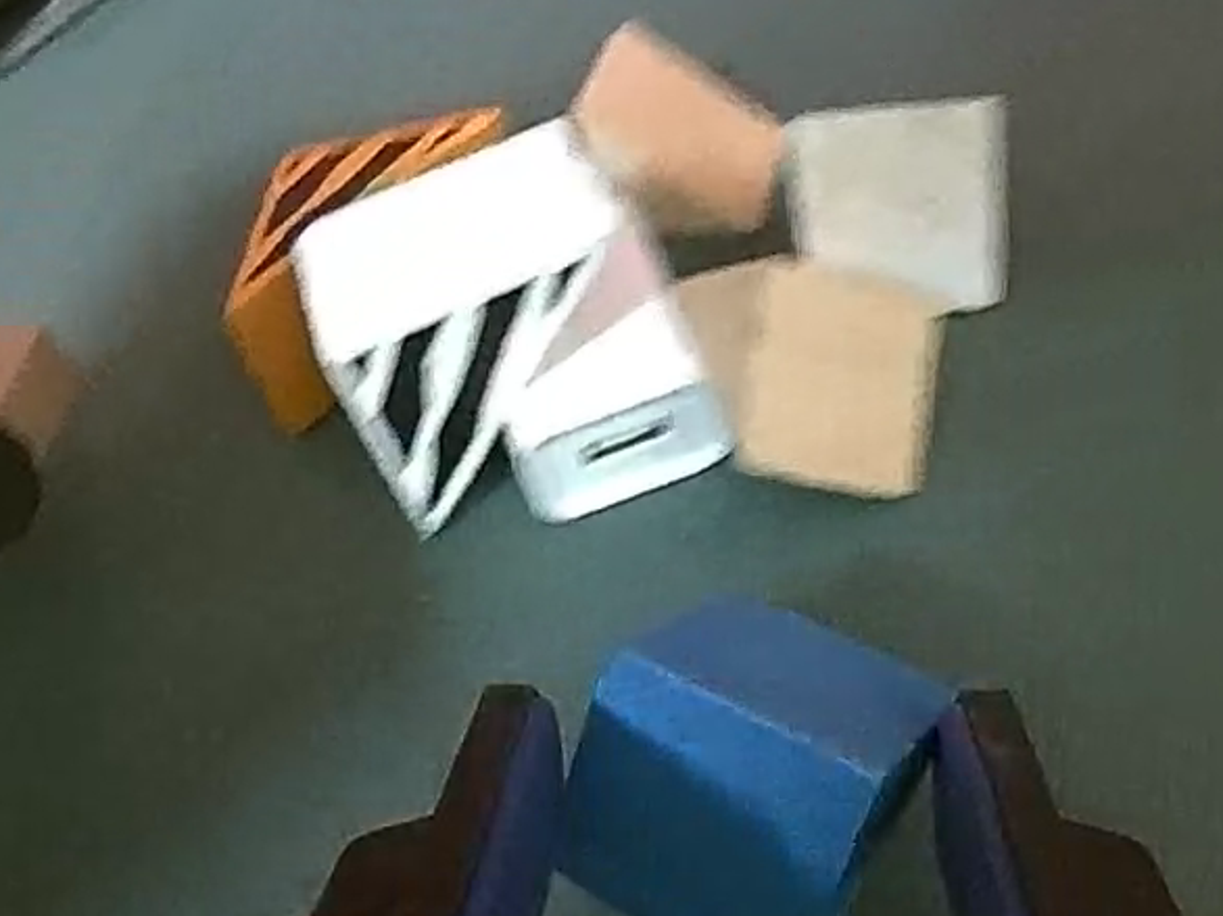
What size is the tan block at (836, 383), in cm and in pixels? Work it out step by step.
Real size ≈ 3.0 cm
Endpoints: (816, 486), (859, 275)
Apparent size = √((859 - 816)² + (486 - 275)²) = 215 px
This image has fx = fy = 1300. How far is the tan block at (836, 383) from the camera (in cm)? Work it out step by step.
Depth = focal length × real size / apparent size = 1300 × 3.0 / 215 = 18.1 cm
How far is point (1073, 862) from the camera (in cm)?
8.8
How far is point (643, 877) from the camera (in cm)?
11.5
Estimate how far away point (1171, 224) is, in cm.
21.0
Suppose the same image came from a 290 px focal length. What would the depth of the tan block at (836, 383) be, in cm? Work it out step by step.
Depth = focal length × real size / apparent size = 290 × 3.0 / 215 = 4.0 cm
